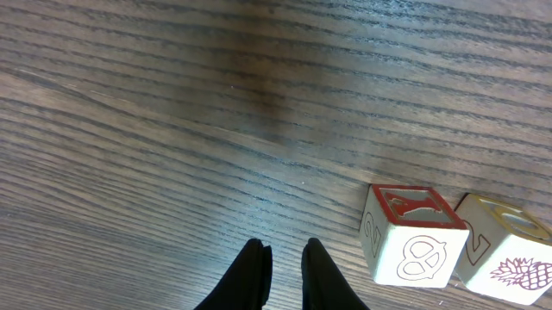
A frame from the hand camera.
How far is the cube at (x=415, y=232) laterally from where the fingertips are, in millimeters?
=> 52 to the right
How far forward must the end effector still travel before its fingertips draw even with the cube at (x=415, y=232), in millimeters?
=> 9
